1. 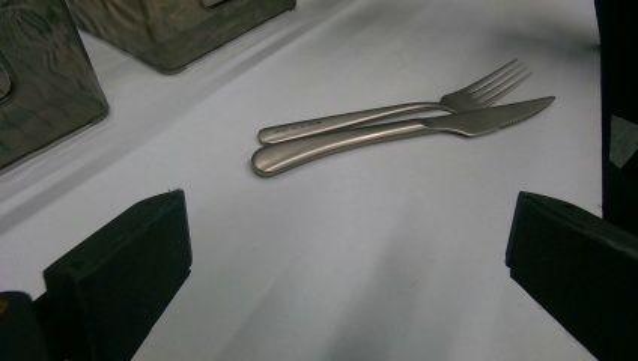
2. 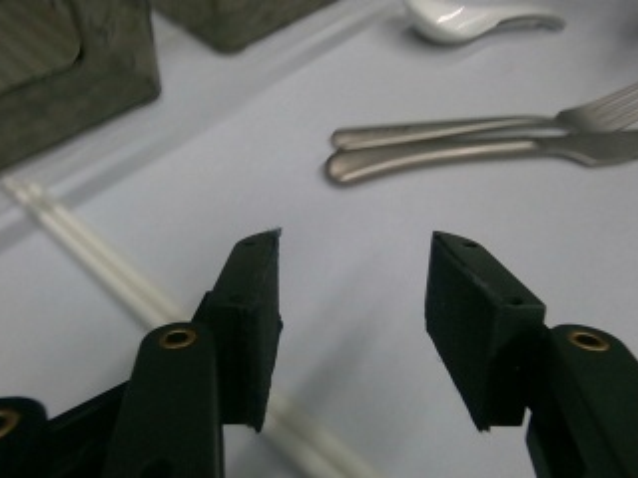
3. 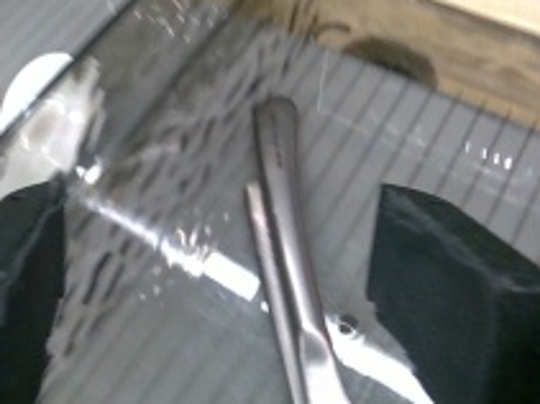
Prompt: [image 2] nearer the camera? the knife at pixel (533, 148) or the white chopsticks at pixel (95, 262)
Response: The white chopsticks

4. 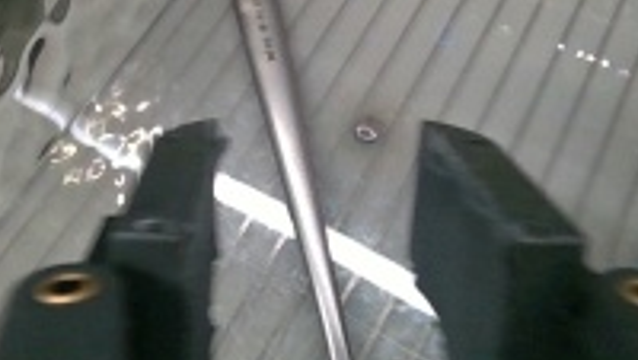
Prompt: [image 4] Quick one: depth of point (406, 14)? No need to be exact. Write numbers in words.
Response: Twenty-one centimetres

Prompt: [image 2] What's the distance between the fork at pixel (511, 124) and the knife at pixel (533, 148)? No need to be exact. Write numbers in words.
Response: Two centimetres

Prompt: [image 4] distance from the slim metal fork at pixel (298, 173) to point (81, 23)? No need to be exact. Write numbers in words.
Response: Seven centimetres

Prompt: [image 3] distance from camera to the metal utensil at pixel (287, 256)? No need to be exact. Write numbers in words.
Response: Twenty-one centimetres

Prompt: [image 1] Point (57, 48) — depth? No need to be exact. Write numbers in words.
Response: Fifteen centimetres

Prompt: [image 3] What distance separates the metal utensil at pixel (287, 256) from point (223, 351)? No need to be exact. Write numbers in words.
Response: Four centimetres

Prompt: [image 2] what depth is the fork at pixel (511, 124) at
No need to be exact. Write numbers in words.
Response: Twenty-three centimetres

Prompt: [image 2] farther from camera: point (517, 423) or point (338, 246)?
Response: Point (338, 246)

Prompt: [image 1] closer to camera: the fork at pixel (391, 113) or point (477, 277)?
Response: Point (477, 277)

